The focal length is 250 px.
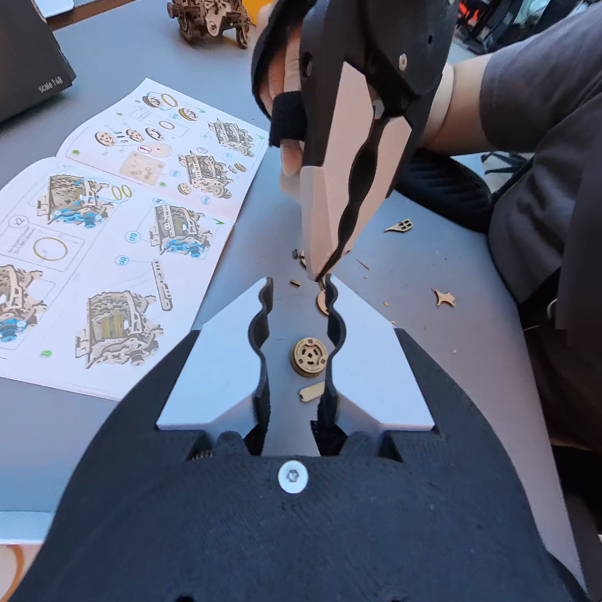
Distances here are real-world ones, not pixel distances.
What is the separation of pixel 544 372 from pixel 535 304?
0.245ft

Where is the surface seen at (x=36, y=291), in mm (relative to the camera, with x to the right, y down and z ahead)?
(-158, -6, 151)

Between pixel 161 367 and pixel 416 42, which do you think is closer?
pixel 161 367

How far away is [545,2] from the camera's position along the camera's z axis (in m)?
2.412

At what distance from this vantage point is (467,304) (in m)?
0.275

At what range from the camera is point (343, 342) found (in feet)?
0.288

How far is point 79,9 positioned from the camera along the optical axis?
28.8 centimetres

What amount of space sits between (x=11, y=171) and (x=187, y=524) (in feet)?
0.866

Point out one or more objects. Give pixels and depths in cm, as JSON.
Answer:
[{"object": "assembled wooden vehicle", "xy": [211, 19], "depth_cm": 31.3}, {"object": "open instruction booklet", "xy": [107, 228], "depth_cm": 17.9}, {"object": "thick slotted wheel", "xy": [308, 357], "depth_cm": 18.4}]

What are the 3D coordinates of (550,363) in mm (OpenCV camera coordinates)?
(264, 67, 267)

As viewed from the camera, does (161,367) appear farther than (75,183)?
No

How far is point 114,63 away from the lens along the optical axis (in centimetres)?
26.5

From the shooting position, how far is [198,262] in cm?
19.1

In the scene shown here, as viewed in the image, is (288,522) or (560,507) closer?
(288,522)

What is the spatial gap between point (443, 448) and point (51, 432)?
0.176 m

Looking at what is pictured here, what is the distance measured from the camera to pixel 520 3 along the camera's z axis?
267.1 cm

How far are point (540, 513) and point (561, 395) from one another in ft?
0.422

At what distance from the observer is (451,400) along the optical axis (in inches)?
2.70
